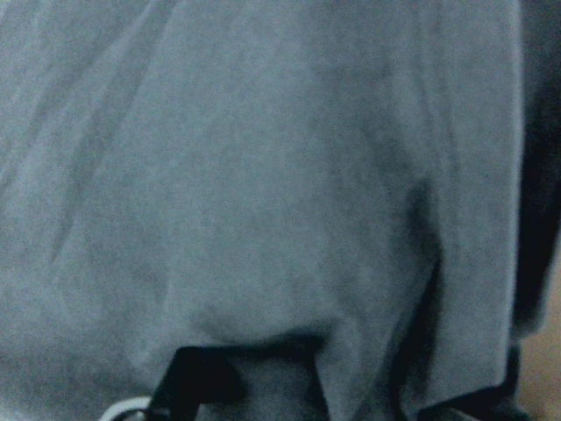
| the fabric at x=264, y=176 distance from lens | 137 mm |
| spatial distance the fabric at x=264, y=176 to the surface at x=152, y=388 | 100 mm |
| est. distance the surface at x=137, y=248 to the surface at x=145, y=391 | 59 mm |
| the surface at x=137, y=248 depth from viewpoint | 167 mm |
